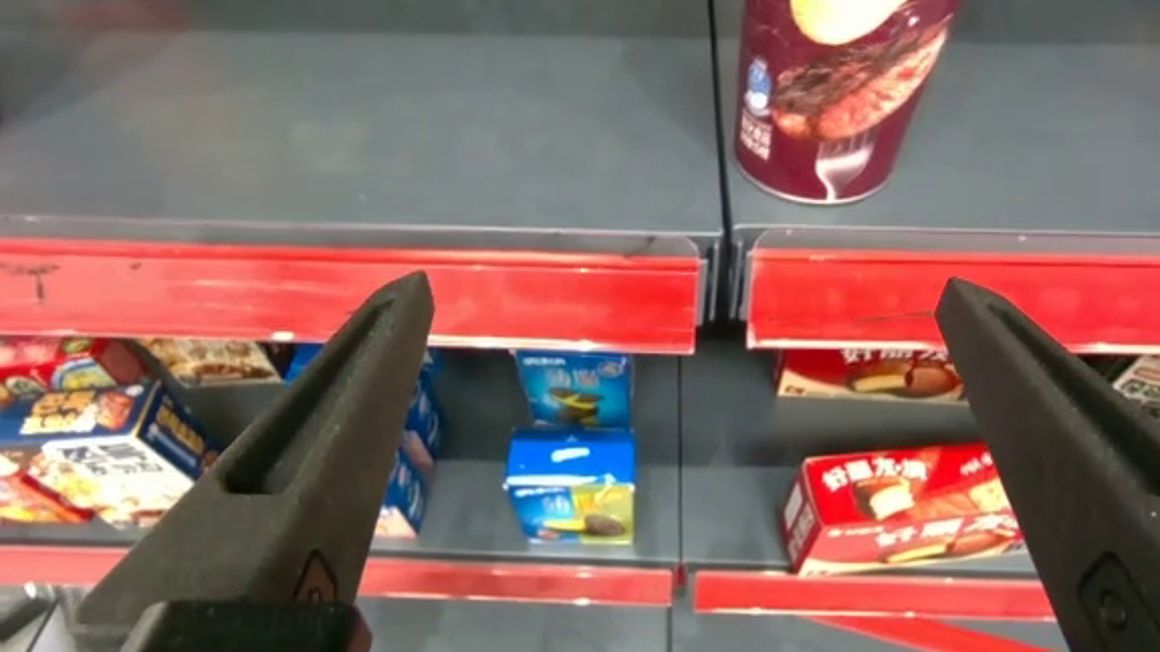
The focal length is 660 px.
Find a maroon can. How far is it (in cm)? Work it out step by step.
Position in the image: (836, 65)
Edges: (740, 71), (927, 81)
Span in the image = √((927 - 740)² + (81 - 71)²) = 187 px
True span ≈ 6.2 cm
Distance from the camera = focal length · true span / span in the image = 660 · 6.2 / 187 = 21.9 cm
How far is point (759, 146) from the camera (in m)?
0.242
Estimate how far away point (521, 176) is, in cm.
26.5
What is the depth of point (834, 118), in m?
0.219
